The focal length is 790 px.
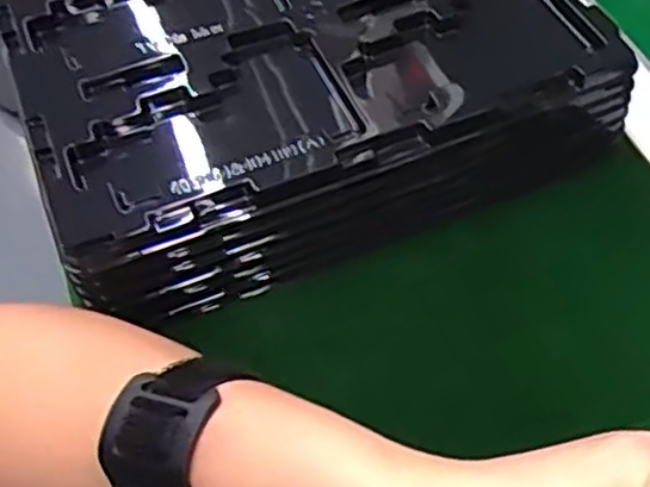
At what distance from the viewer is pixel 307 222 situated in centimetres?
35.6

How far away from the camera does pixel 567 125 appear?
14.80 inches

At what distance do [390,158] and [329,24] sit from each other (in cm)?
9.6

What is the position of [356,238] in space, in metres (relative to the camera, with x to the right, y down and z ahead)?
(0.015, -0.002, 0.377)

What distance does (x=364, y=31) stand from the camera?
39.9 centimetres

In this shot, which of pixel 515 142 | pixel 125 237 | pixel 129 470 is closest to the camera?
pixel 129 470

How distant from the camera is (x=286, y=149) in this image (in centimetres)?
34.5

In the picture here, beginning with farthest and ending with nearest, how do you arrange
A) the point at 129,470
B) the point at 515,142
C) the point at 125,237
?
the point at 515,142
the point at 125,237
the point at 129,470

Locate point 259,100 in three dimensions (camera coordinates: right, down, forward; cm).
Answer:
(-3.0, -6.9, 39.0)

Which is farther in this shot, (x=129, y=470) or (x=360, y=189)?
(x=360, y=189)

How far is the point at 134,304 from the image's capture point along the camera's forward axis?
354 millimetres

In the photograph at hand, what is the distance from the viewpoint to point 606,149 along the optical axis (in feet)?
1.307

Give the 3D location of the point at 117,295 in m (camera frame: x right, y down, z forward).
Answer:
(-0.085, 0.022, 0.347)

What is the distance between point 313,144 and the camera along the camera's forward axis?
34.8 centimetres

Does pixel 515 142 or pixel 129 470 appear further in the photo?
pixel 515 142

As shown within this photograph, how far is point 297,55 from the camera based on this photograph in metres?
0.411

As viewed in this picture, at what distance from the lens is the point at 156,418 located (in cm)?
26.8

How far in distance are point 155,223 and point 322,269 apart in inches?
3.37

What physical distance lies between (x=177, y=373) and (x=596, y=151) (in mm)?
239

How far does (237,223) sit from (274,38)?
113mm

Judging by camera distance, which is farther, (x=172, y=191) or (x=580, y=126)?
(x=580, y=126)

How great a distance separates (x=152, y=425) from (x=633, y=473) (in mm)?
152
